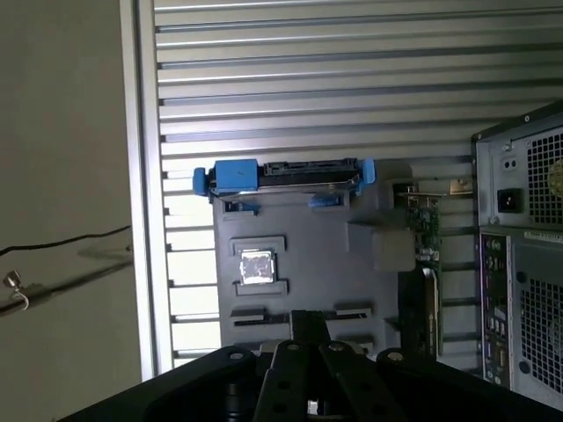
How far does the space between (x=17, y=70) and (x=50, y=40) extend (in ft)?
0.498

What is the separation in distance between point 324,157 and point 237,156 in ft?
0.307

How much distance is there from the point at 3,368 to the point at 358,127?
4.854ft

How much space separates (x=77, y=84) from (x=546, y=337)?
137.4cm

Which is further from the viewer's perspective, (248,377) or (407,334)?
(407,334)

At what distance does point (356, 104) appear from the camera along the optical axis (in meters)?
0.376

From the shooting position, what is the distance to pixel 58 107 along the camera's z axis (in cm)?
116.4

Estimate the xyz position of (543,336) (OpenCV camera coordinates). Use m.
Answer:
(0.217, 0.101, 0.286)

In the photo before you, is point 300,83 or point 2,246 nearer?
point 300,83

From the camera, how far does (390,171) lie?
1.232 feet

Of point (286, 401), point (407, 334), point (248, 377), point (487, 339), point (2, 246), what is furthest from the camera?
point (2, 246)

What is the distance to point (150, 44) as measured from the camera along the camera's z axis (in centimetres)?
37.5

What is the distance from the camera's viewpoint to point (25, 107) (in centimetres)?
116.6

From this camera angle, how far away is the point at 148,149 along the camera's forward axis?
0.379 m

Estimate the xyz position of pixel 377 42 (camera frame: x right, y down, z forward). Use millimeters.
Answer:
(104, -187, 375)

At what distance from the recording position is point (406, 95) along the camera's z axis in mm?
376

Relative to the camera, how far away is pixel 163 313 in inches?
14.98
